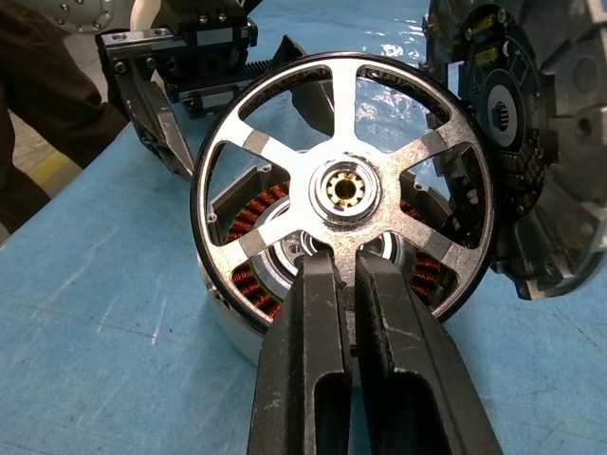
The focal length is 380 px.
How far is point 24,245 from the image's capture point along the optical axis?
16.9cm

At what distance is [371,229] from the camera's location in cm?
9.5

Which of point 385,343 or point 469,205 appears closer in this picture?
point 385,343

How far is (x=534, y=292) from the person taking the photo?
86 millimetres

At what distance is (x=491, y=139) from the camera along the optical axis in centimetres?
10.0

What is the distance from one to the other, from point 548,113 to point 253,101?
0.068 metres

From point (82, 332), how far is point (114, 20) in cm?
20.3

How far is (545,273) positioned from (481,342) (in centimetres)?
6.9

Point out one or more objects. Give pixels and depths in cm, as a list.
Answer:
- spoked rotor (346, 185): 9.6 cm

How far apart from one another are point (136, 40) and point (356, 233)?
146mm

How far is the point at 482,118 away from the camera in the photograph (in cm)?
10.4

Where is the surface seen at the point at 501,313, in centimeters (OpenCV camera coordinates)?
(8.2, 3.4, 15.1)

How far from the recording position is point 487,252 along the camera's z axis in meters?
0.092

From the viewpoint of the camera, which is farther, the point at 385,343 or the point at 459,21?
the point at 459,21

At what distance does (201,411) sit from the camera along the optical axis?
12.2 centimetres

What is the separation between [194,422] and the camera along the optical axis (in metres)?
0.120

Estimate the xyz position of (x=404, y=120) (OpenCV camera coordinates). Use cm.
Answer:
(6.9, -7.1, 24.5)
